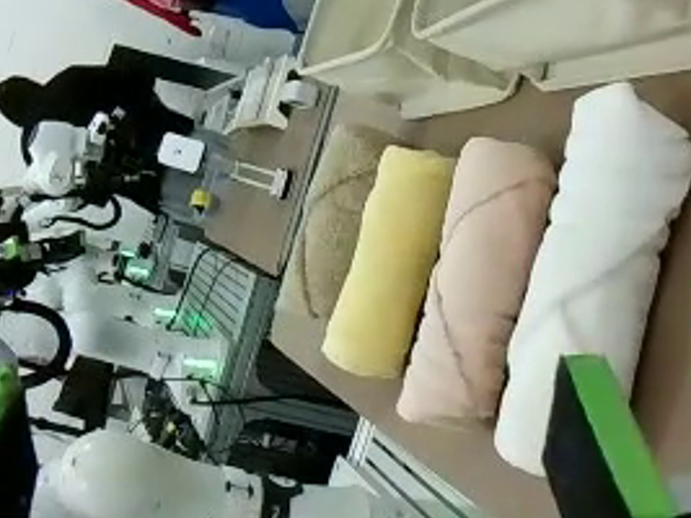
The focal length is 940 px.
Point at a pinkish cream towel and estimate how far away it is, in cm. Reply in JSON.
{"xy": [505, 180], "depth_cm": 66.5}
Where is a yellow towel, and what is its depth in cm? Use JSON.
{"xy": [373, 319], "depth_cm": 82.5}
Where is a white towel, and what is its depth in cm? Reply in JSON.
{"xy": [627, 172], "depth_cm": 50.9}
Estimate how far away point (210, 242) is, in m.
2.964
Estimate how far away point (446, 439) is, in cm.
72.5
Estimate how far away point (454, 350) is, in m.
0.645
